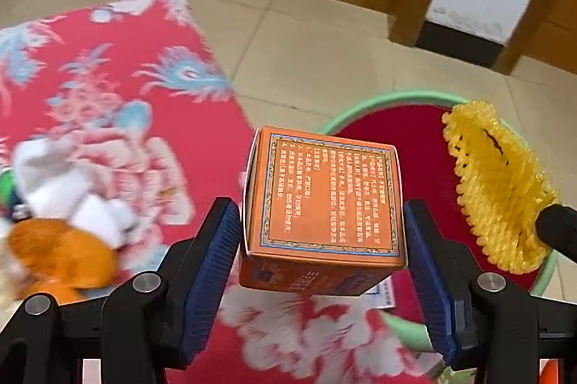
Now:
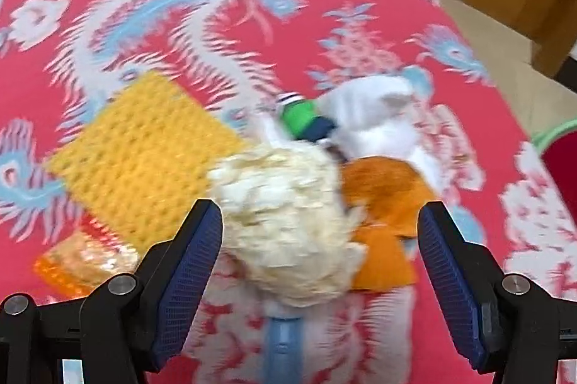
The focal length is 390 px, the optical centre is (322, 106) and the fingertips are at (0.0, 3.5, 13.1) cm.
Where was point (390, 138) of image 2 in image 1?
[55, 195]
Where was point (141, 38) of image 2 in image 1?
out of view
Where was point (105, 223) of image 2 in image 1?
out of view
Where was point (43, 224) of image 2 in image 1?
out of view
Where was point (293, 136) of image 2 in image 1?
out of view
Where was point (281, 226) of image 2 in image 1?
out of view
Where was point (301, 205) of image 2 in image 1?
out of view
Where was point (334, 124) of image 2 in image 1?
[19, 191]
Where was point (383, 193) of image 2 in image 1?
[40, 252]
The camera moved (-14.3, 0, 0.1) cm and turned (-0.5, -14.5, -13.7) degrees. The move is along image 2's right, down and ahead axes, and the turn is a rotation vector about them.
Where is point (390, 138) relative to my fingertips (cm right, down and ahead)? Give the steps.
In image 1: (55, 195)
Lens distortion: too large to triangulate
Estimated depth ≈ 20.3 cm
Right of the camera = (x - centre x) * depth / focal length = (390 - 322) * 20.3 / 390 = 3.5 cm
Down from the camera = (y - centre y) * depth / focal length = (138 - 106) * 20.3 / 390 = 1.7 cm
Offset = (right, down, depth) - fingertips = (3.5, 1.7, 20.3) - (0.0, 3.5, 13.1) = (3.5, -1.8, 7.2) cm
Would closing now pinch that exact spot? no
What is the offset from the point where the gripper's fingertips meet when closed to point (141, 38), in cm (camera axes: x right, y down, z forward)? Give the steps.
In image 1: out of view, so can't triangulate
Estimated depth ≈ 27.2 cm
Right of the camera ≈ -13.9 cm
Down from the camera ≈ -5.2 cm
Offset = (right, down, depth) - fingertips = (-13.9, -5.2, 27.2) - (0.0, 3.5, 13.1) = (-13.9, -8.7, 14.1) cm
Would closing now pinch that exact spot? no
